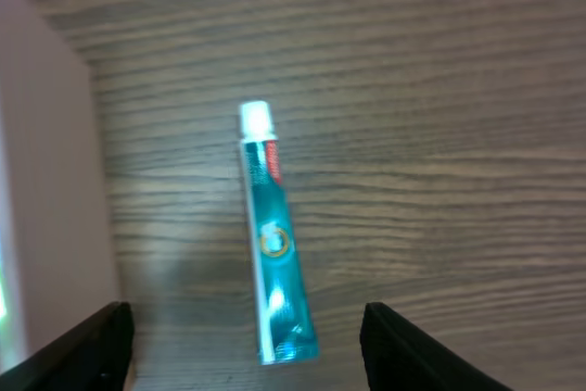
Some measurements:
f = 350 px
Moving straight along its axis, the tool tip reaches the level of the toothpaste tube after 0.07 m.
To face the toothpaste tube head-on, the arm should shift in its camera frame down.
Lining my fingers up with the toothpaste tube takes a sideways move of 0.03 m right.
